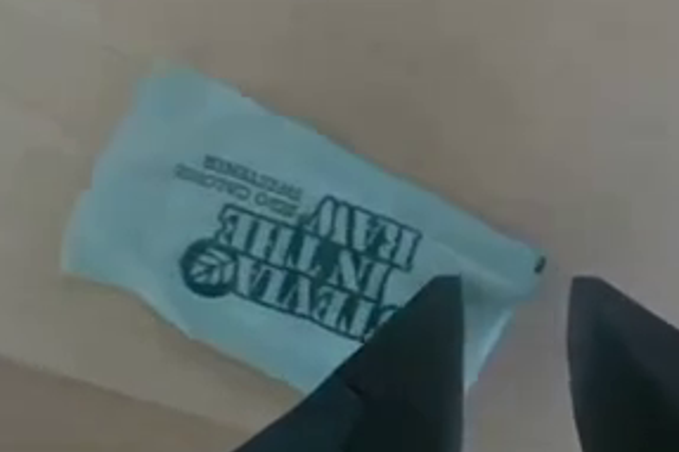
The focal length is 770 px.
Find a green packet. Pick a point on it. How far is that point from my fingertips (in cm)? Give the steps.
Where the fingertips would meet: pixel (516, 329), depth ≈ 10.9 cm
Green packet: pixel (242, 223), depth ≈ 11.2 cm
Forward = object depth − fingertip depth = 11.2 − 10.9 = 0.3 cm
Right of the fingertips ≈ -4.0 cm
Down from the fingertips ≈ -1.5 cm
Total distance = √(forward² + right² + down²) = √(0.3² + (-4.0)² + (-1.5)²) = 4.3 cm
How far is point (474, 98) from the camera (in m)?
0.11
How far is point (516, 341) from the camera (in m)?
0.12
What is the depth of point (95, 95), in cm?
10.8
